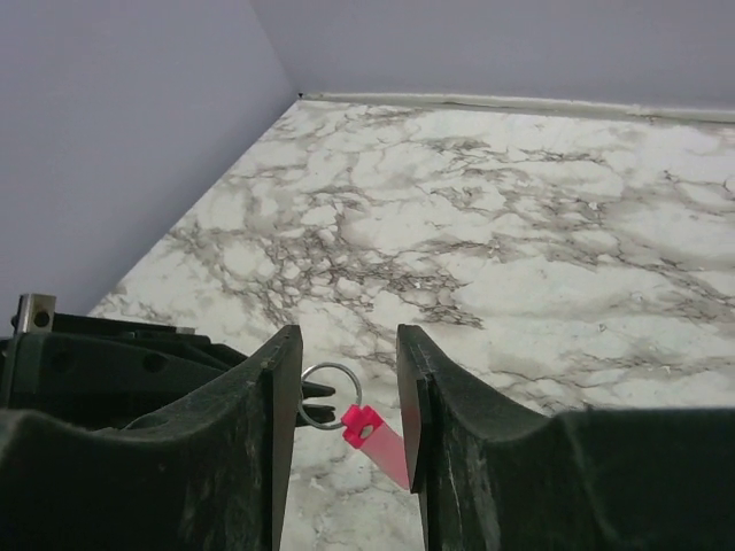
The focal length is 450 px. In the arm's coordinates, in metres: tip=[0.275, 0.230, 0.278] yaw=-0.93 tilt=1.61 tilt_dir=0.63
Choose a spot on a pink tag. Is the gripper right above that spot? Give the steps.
Pink tag: at (369, 433)
Going straight down, the gripper lands at: (475, 524)
Offset right in the image: about -0.019 m
Offset up in the image: about 0.001 m
Image right, in the arm's axes = (cos(yaw), sin(yaw)) = (cos(-0.93), sin(-0.93)) = (0.598, -0.802)
Image up, in the arm's axes = (-sin(yaw), cos(yaw)) = (0.802, 0.598)
Move = offset right * image right + offset up * image up = -0.019 * (0.598, -0.802) + 0.001 * (0.802, 0.598) = (-0.011, 0.016) m
Goal = tip + move = (0.275, 0.230) + (-0.011, 0.016) = (0.264, 0.246) m
Length of the move = sqrt((-0.011)^2 + 0.016^2) = 0.019 m
Lined up (within 0.02 m)? 0.019 < 0.02, so yes
